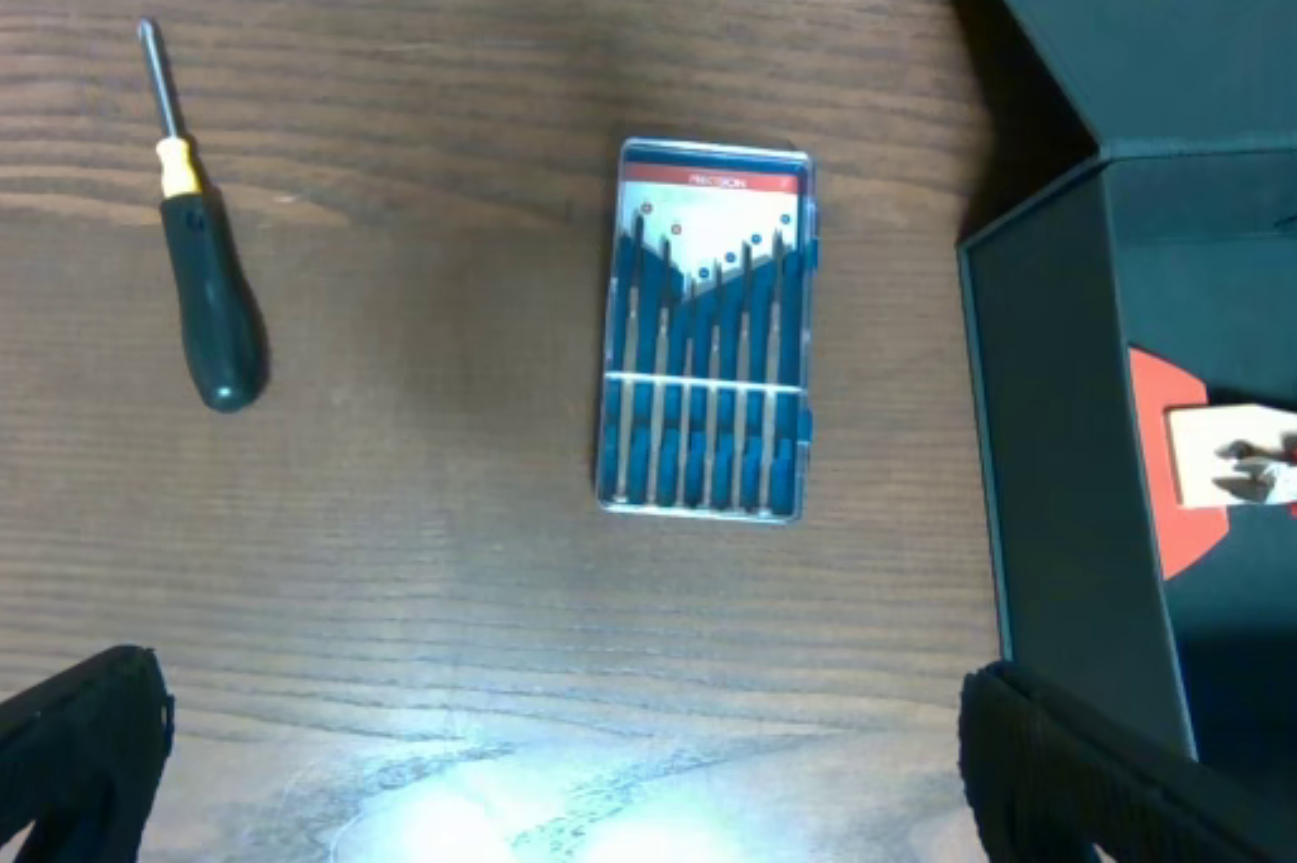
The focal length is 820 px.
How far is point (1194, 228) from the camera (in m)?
0.29
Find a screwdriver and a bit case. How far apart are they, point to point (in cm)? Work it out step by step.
Screwdriver: at (225, 357), depth ≈ 27.1 cm
Bit case: at (712, 266), depth ≈ 29.4 cm
Difference across the image ≈ 16.9 cm
Depth difference = 29.4 - 27.1 = 2.3 cm
Straight-line distance = sqrt(difference across the image^2 + depth difference^2) = sqrt(16.9^2 + 2.3^2) = 17.1 cm
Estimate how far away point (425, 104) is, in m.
0.30
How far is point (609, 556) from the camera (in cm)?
28.6
